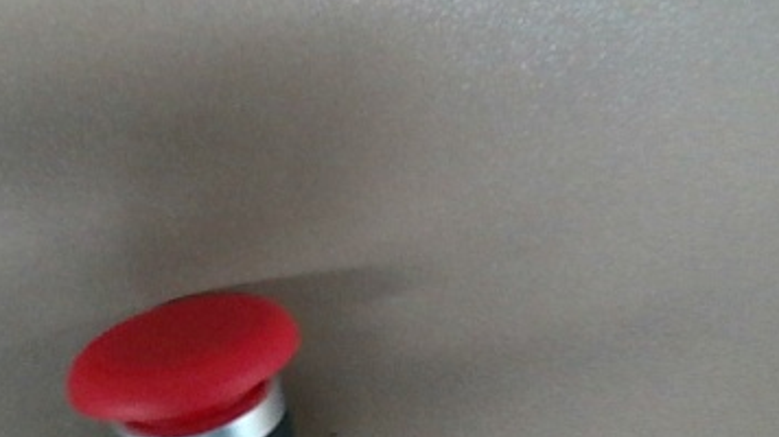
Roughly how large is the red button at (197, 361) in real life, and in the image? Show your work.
Actual size ≈ 3.9 cm
Endpoints: (81, 412), (292, 321)
Size in pixels = sqrt((292 - 81)^2 + (412 - 321)^2) = 230 px
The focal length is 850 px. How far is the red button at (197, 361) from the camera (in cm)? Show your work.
Depth = focal length * actual size / size in pixels = 850 * 3.9 / 230 = 14.4 cm
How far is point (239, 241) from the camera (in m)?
0.154
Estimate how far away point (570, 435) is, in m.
0.166
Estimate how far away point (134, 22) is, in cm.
14.3
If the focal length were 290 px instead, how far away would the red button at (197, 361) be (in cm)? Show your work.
Depth = focal length * actual size / size in pixels = 290 * 3.9 / 230 = 4.9 cm
